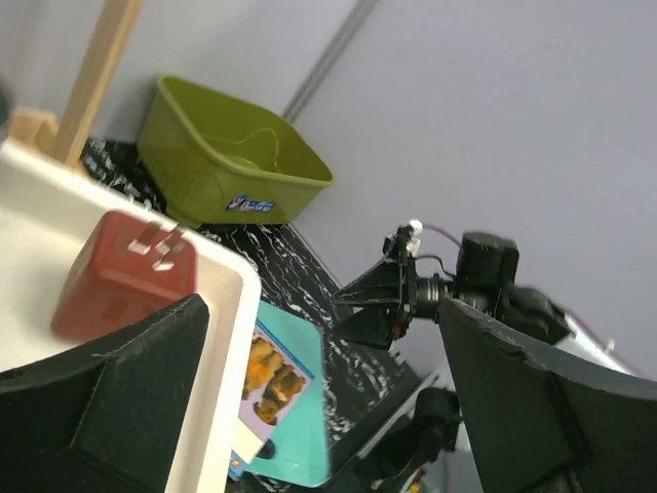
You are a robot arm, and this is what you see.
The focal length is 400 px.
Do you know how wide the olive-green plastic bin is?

368 millimetres

